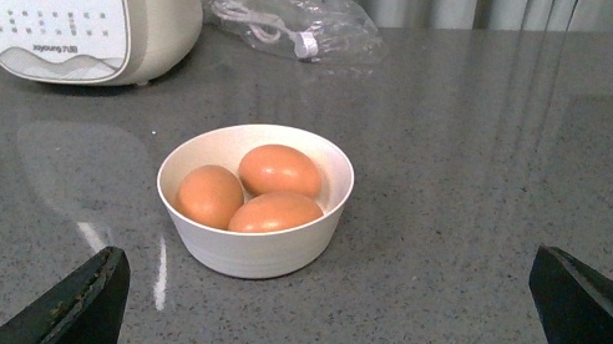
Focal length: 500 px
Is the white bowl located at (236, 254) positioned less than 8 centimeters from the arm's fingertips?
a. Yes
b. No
b. No

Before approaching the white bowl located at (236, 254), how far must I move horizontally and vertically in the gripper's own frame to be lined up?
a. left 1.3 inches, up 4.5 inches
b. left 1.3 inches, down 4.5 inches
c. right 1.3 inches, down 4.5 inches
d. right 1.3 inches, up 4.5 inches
b. left 1.3 inches, down 4.5 inches

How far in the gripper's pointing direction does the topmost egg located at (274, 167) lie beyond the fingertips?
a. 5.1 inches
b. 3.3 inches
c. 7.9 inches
c. 7.9 inches

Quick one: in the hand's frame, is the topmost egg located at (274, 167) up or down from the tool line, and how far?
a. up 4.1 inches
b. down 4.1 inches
b. down 4.1 inches

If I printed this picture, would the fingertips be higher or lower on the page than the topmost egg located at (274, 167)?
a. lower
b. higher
a. lower

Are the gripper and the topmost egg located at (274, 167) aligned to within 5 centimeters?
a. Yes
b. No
b. No

